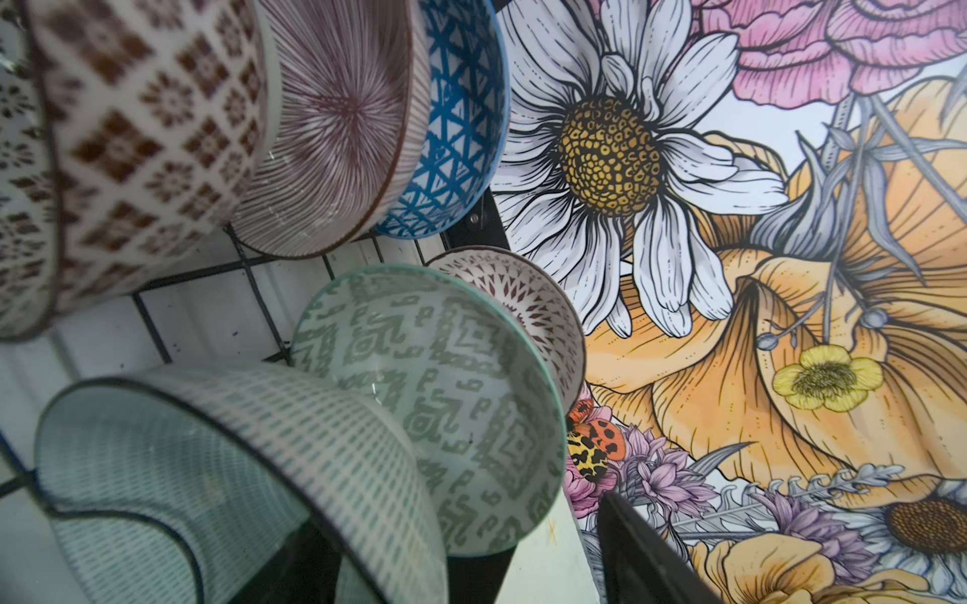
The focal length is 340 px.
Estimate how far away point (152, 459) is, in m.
0.104
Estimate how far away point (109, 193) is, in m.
0.051
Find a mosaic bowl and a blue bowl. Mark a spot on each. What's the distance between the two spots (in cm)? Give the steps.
Mosaic bowl: pixel (401, 334), depth ≈ 17.1 cm
Blue bowl: pixel (468, 55), depth ≈ 14.7 cm
Offset across the image ≈ 11.9 cm
Depth offset = 17.1 − 14.7 = 2.4 cm
Total distance = √(offset across the image² + depth offset²) = √(11.9² + 2.4²) = 12.1 cm
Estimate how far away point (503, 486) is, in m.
0.150
